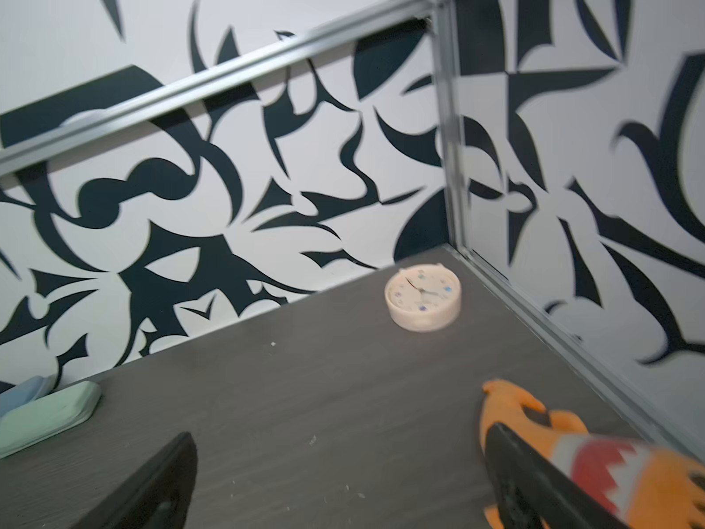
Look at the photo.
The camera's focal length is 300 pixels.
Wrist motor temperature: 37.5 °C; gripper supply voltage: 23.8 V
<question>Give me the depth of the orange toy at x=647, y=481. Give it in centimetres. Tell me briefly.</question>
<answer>The camera sees the orange toy at x=647, y=481 at a depth of 19.7 cm.</answer>
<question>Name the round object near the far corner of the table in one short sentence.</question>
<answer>It is a small clock.</answer>
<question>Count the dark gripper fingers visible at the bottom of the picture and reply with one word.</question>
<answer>Two</answer>
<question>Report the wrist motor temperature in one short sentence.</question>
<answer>The wrist motor temperature is 37.5 °C.</answer>
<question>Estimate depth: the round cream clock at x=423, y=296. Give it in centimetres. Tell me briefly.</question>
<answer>The depth of the round cream clock at x=423, y=296 is 49.3 cm.</answer>
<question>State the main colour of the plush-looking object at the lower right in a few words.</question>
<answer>Mostly orange.</answer>
